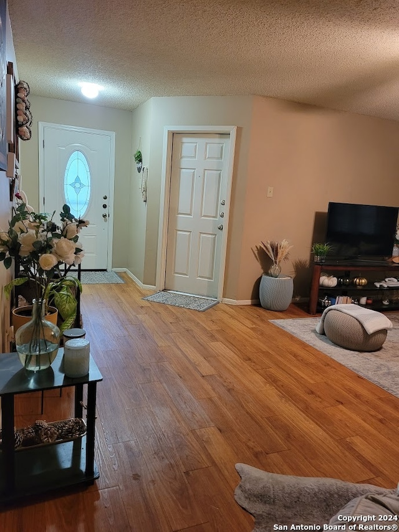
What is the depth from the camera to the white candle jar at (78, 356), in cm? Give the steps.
Edge pixels: (77, 338), (75, 378)
Physical size across the view ~ 15.3 cm
Apparent size = sqrt((77 - 75)**2 + (378 - 338)**2) = 40 px
Focal length ~ 360 px
Depth = focal length * physical size / apparent size = 360 * 15.3 / 40 = 137.7 cm
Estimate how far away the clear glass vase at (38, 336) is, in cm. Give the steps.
Edge pixels: (37, 299), (37, 371)
Physical size across the view ~ 27.2 cm
Apparent size = 371 - 299 = 72 px
Depth = focal length * physical size / apparent size = 360 * 27.2 / 72 = 136.0 cm
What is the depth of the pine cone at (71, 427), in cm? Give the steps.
Edge pixels: (56, 431), (85, 425)
Physical size across the view ~ 12.8 cm
Apparent size = sqrt((85 - 56)**2 + (431 - 425)**2) = 30 px
Depth = focal length * physical size / apparent size = 360 * 12.8 / 30 = 153.6 cm
